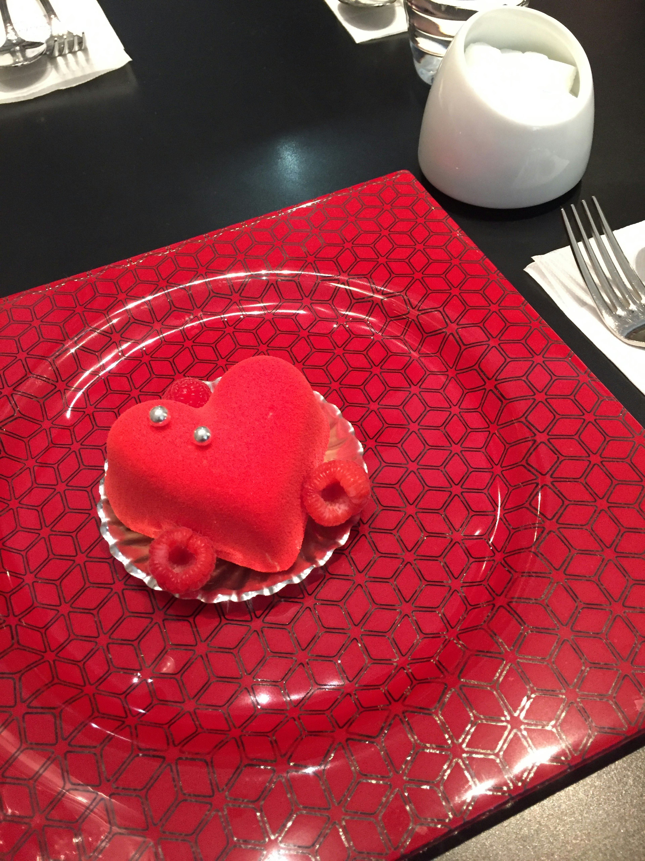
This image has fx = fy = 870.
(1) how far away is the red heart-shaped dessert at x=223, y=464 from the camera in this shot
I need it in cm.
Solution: 28.5 cm
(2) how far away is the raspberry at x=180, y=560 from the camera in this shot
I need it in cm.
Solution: 28.7 cm
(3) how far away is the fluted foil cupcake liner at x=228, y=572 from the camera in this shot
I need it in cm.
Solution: 29.9 cm
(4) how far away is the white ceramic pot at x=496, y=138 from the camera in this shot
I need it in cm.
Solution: 34.9 cm
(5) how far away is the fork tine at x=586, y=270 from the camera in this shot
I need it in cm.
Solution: 35.1 cm
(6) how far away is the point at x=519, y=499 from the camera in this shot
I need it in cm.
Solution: 30.9 cm
